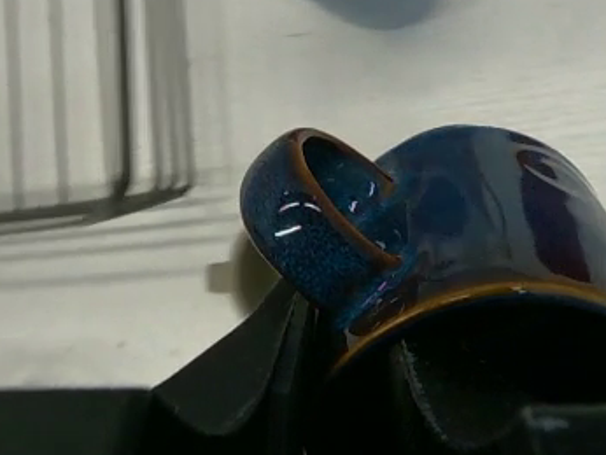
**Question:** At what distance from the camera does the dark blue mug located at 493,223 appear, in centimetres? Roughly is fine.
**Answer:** Approximately 11 cm

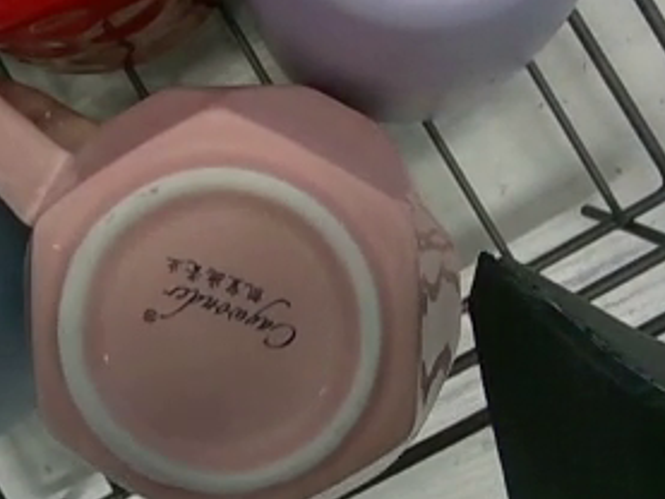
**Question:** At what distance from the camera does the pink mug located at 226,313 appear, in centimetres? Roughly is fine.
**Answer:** Approximately 14 cm

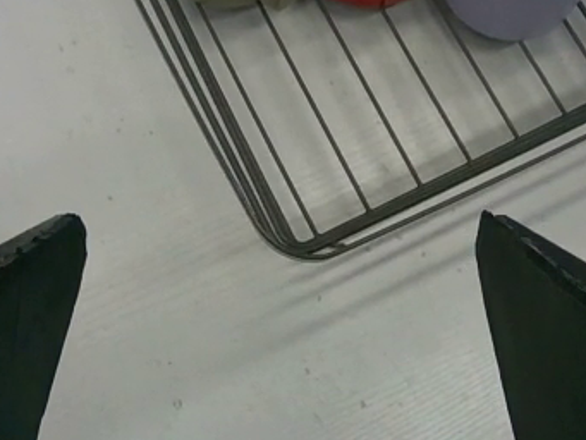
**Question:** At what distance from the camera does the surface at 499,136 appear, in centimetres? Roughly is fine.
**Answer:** Approximately 37 cm

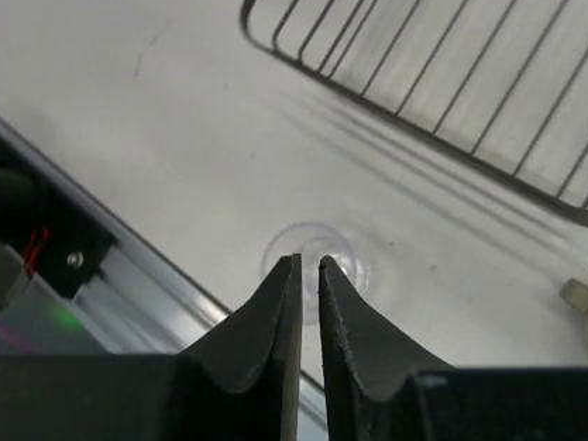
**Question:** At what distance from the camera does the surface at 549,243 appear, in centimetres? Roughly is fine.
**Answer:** Approximately 35 cm

